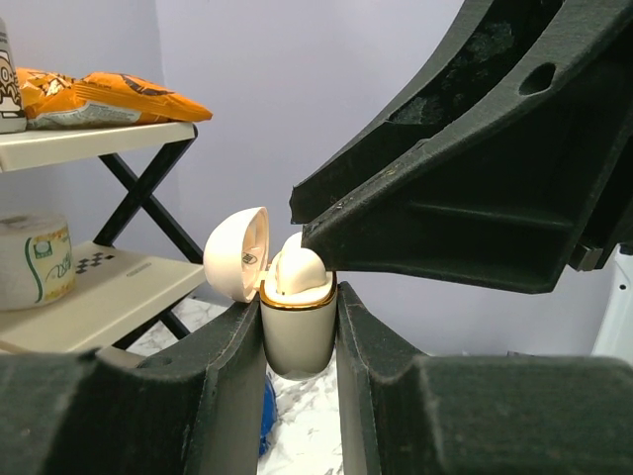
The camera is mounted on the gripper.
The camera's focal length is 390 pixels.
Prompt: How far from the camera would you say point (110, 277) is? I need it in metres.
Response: ~0.538 m

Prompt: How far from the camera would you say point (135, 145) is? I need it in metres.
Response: ~0.412 m

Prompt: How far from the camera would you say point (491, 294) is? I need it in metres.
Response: ~0.717 m

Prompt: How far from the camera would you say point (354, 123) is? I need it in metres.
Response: ~0.699 m

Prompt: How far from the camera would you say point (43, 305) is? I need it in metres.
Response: ~0.464 m

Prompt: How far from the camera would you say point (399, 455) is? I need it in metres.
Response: ~0.042 m

